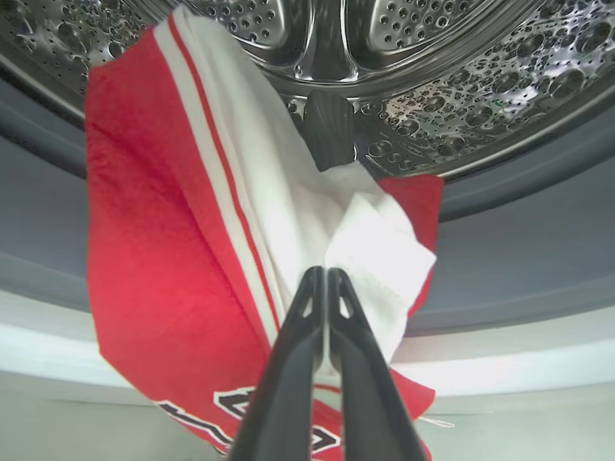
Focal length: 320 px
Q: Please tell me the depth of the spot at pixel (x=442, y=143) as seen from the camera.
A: 32.2 cm, roughly.
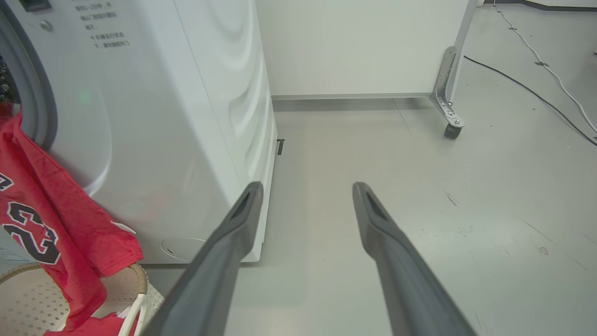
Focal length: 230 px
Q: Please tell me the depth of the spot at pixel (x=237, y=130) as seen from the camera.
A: 35.5 cm, roughly.
